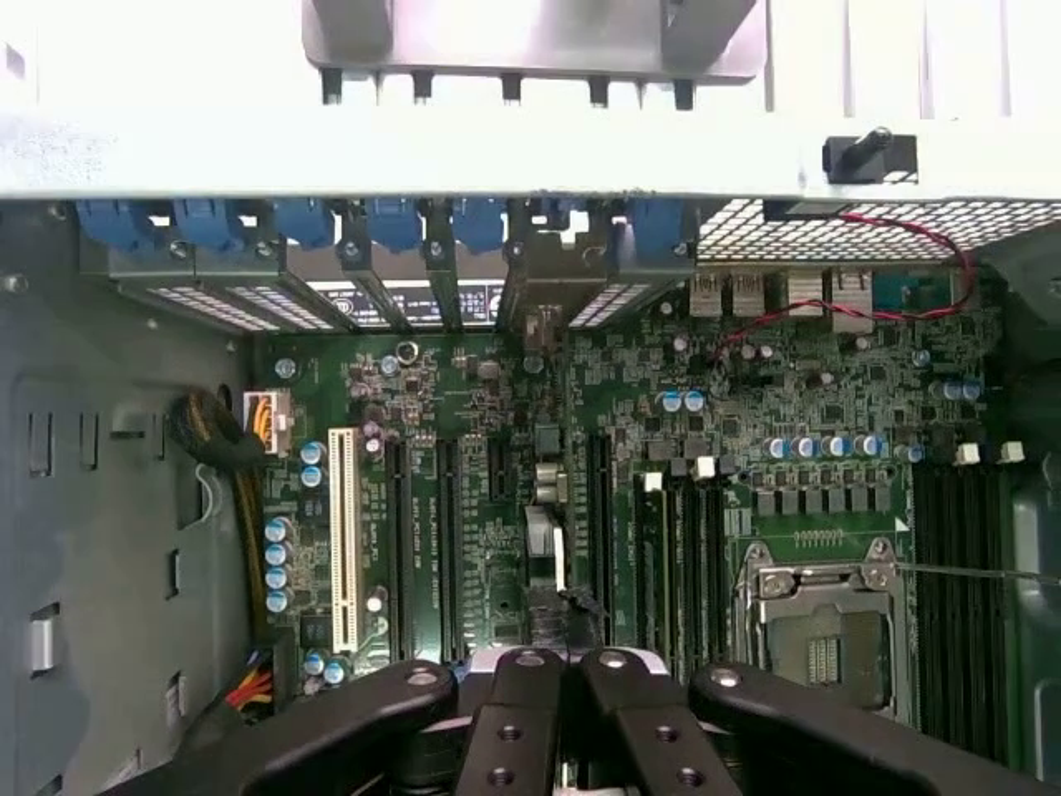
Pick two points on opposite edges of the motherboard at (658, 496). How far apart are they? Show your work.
True span ~ 27.8 cm
Edges: (266, 477), (915, 509)
Span in pixels = sqrt((915 - 266)**2 + (509 - 477)**2) = 650 px
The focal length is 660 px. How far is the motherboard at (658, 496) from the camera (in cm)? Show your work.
Distance = focal length * true span / span in pixels = 660 * 27.8 / 650 = 28.2 cm
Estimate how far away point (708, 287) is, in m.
0.264
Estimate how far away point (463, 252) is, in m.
0.161
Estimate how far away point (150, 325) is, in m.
0.190
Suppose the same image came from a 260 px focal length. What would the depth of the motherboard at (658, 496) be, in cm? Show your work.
Distance = focal length * true span / span in pixels = 260 * 27.8 / 650 = 11.1 cm
